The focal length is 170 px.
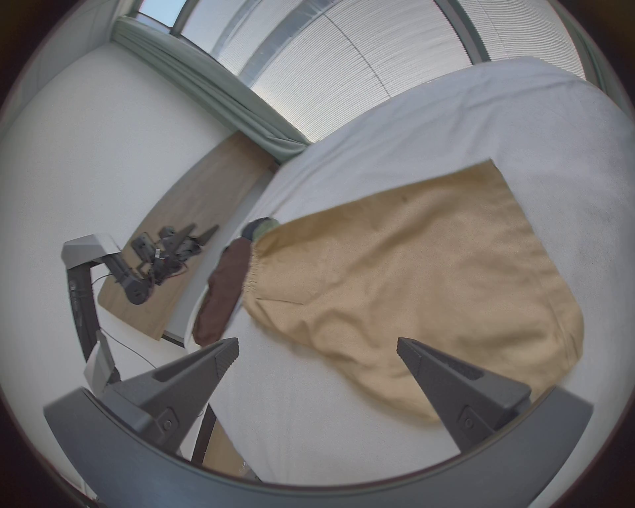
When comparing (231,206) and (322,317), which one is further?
(231,206)

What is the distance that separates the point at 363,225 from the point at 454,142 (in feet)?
0.827

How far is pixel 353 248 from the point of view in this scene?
0.249 metres

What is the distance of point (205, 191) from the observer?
35.90 inches

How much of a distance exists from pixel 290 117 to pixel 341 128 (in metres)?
0.458

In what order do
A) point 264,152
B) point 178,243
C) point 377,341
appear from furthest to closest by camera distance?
point 264,152 > point 178,243 > point 377,341

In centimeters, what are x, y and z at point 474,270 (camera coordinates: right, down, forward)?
(15.9, 1.6, 13.4)

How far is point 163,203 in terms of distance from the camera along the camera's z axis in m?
0.734

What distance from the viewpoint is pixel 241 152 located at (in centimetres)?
110.7

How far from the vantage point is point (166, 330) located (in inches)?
26.15

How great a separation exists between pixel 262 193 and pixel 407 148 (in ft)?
3.617

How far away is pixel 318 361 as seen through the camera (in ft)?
0.660

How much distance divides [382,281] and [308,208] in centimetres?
33.8

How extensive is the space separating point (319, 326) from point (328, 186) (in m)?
0.393

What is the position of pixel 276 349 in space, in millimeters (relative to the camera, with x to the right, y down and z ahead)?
(-68, 159, 262)

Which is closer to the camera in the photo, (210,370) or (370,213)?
(210,370)

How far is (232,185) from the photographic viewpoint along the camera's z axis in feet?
3.424

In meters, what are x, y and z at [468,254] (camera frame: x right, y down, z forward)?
(0.161, 0.000, 0.146)

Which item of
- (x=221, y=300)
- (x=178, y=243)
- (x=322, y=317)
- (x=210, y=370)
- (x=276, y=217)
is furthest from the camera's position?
(x=276, y=217)

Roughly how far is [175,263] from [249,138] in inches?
51.33

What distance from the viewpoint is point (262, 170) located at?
1.225 meters

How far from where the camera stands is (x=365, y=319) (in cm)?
16.9

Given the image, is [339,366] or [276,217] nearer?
[339,366]
